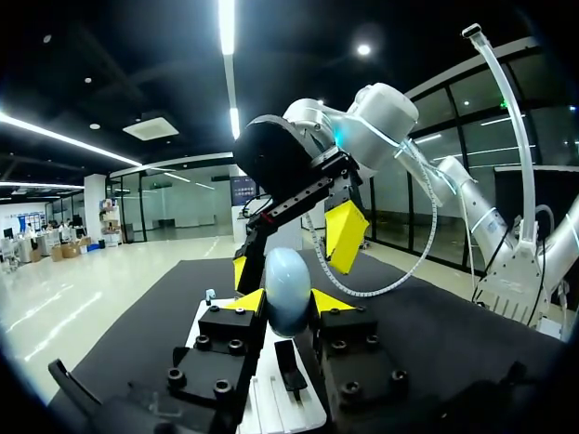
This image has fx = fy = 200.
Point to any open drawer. I can't see the open drawer here.
Report the depth value at the spot at (x=375, y=151). Measure in inches. 11.2 inches.
Locate any case and estimate the distance from the camera (inches). (x=286, y=289), 3.8 inches
